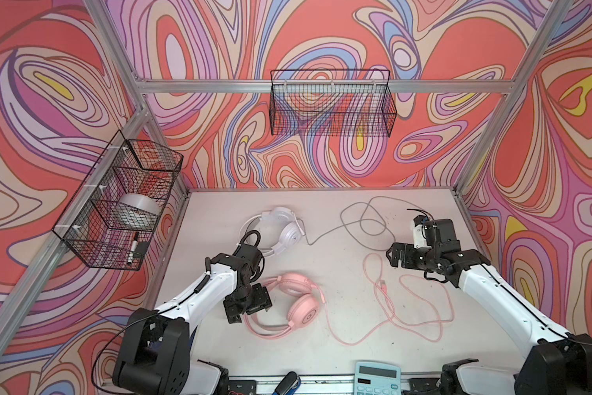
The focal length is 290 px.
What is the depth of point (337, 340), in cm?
83.1
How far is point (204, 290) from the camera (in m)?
0.53
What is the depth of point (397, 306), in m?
0.91
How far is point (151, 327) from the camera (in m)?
0.47
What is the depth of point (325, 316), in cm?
84.7
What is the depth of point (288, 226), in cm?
99.1
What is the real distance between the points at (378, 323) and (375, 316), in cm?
2.2
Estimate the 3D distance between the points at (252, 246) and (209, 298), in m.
0.23
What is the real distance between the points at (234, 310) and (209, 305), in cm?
23.2
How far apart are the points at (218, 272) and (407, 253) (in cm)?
48.3
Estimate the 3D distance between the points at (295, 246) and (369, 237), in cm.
28.3
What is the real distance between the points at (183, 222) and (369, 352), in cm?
82.1
